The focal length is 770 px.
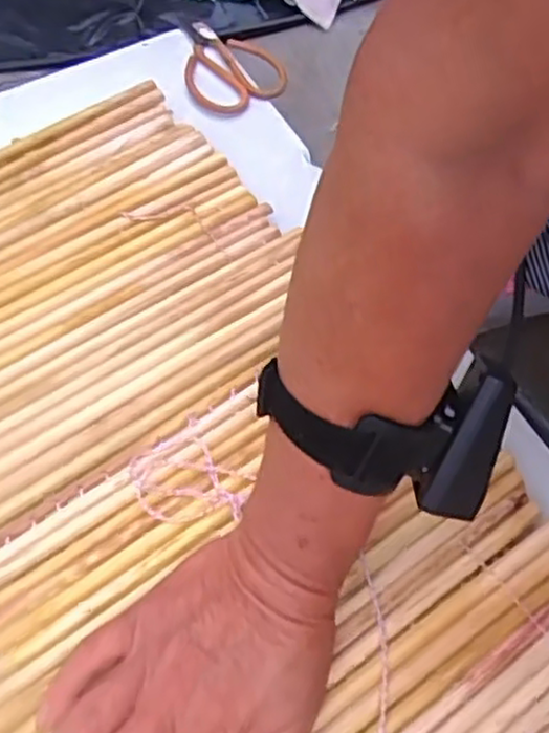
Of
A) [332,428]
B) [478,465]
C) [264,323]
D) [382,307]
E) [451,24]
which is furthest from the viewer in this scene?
[264,323]

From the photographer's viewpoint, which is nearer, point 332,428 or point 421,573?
point 332,428

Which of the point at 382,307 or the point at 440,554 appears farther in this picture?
the point at 440,554

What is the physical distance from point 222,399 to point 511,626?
19.6 centimetres

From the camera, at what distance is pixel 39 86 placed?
60.9 cm

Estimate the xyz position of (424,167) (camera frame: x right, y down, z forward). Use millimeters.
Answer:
(45, -59, 220)

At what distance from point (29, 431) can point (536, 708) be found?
0.296m

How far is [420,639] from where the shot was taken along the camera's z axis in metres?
0.385

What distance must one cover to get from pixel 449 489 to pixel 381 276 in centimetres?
13.3

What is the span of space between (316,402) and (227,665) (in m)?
0.130

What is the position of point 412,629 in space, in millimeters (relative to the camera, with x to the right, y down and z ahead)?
(69, 127, 388)

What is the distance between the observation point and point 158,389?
0.454 meters

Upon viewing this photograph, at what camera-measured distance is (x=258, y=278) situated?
1.596 ft

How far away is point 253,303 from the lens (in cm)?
47.9

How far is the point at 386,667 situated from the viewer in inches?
15.00

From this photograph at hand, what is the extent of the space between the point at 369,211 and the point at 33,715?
286mm

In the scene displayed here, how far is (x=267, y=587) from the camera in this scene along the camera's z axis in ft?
1.186

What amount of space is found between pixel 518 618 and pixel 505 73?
289 millimetres

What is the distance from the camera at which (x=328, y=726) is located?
0.373 metres

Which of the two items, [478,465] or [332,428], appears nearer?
[332,428]

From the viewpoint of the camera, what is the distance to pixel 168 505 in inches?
16.60

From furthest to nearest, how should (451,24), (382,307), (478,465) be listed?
(478,465) > (382,307) > (451,24)

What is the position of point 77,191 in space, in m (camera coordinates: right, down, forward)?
(-0.130, -0.119, 0.524)
